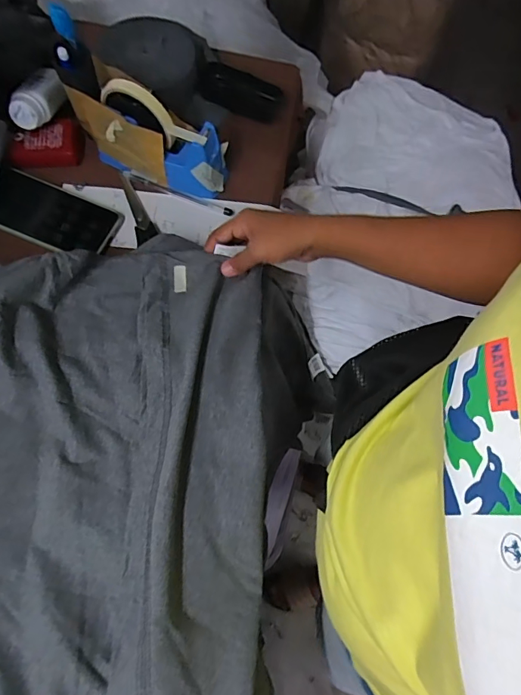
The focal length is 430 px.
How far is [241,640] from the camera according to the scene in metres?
0.371

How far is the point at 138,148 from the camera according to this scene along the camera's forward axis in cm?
52.8

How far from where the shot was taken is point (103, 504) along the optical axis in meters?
0.396

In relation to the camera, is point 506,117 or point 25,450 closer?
point 25,450

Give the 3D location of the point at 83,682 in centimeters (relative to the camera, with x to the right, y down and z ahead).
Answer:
(-13.9, 26.3, 32.4)

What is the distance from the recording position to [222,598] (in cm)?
38.3

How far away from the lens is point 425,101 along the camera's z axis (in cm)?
78.0

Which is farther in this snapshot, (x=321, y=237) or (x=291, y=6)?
(x=291, y=6)

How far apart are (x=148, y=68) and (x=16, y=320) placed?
363 millimetres

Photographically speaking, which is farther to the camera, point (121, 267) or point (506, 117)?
point (506, 117)

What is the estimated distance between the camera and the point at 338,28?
116.5 cm

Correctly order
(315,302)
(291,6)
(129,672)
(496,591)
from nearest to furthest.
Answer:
1. (496,591)
2. (129,672)
3. (315,302)
4. (291,6)

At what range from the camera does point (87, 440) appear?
0.422 m

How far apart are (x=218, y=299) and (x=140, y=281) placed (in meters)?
0.086

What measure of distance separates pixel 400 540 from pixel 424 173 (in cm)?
66.6

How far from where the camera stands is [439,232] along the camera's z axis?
1.277 ft

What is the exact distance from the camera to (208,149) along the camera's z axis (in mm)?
511

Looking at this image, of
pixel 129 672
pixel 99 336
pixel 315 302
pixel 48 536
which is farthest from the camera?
pixel 315 302

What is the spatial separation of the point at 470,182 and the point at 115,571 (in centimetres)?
78.2

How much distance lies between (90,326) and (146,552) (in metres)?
0.235

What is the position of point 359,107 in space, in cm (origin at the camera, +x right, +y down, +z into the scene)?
(17.1, -41.3, 77.3)

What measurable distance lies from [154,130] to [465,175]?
53.7 cm

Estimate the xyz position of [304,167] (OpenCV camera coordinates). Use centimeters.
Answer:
(8.1, -32.4, 80.7)
